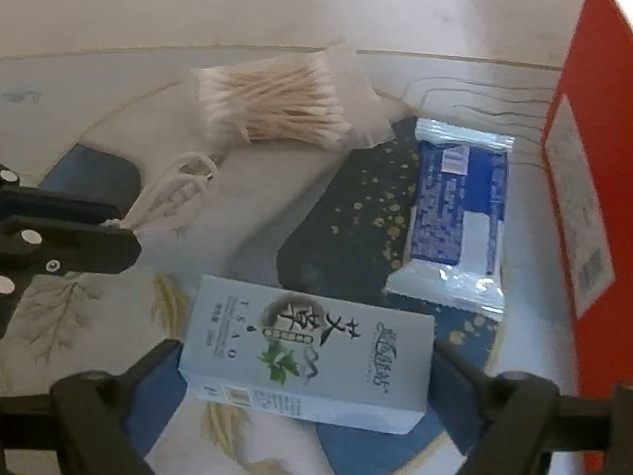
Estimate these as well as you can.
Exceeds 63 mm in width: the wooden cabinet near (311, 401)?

I can't answer that: there isn't a wooden cabinet in the photo.

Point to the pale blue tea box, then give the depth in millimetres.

(309, 353), 127 mm

